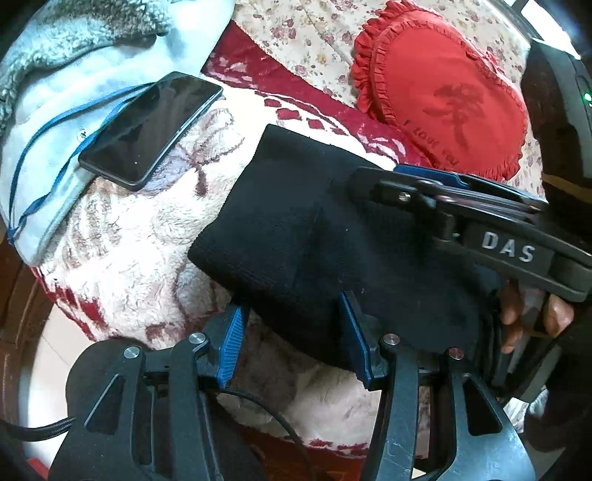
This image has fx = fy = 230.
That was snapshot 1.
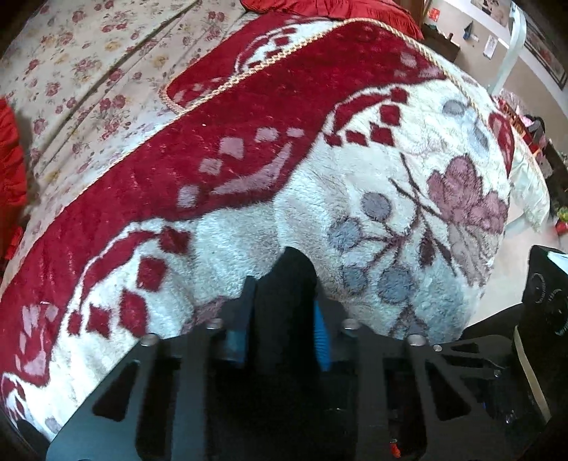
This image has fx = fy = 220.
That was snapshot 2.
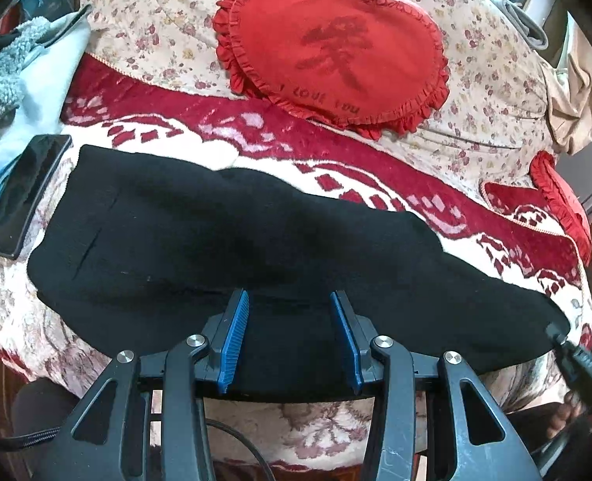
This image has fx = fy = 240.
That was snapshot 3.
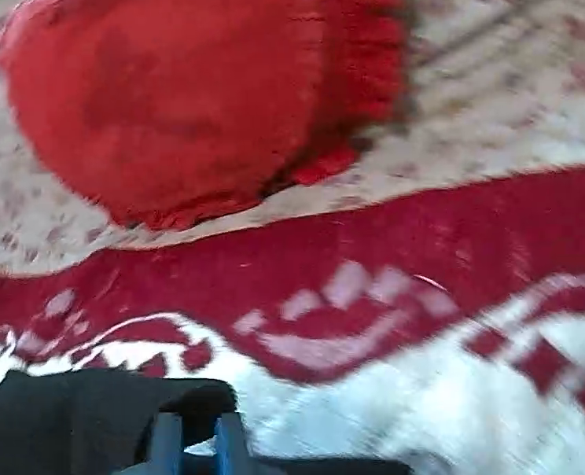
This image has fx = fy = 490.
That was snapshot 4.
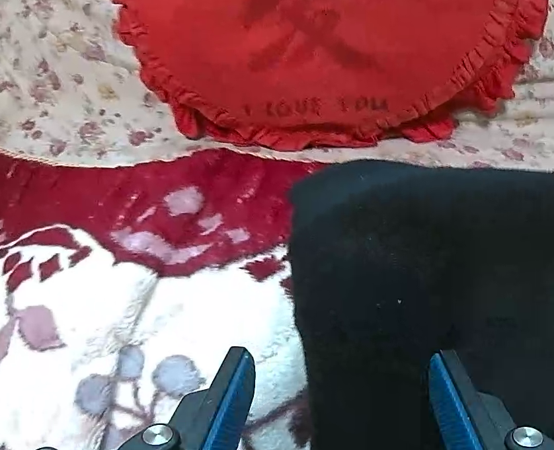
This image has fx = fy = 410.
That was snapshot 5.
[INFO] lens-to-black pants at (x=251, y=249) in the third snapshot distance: 14.5 centimeters
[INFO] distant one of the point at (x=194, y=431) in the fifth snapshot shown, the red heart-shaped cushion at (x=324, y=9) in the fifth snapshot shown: The red heart-shaped cushion at (x=324, y=9) in the fifth snapshot shown
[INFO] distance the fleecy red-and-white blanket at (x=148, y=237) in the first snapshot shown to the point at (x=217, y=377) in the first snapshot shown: 10.8 centimeters
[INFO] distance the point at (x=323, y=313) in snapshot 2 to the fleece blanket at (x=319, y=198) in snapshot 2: 8.8 centimeters
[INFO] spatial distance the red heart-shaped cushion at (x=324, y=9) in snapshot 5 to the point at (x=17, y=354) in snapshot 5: 35.0 centimeters
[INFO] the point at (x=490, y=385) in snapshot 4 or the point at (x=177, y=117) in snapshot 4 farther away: The point at (x=177, y=117) in snapshot 4
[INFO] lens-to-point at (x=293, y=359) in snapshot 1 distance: 12.8 centimeters
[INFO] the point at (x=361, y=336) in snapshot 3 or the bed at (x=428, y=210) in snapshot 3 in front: The point at (x=361, y=336) in snapshot 3
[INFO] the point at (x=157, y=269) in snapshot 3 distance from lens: 12.3 centimeters
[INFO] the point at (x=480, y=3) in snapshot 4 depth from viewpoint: 36.8 centimeters
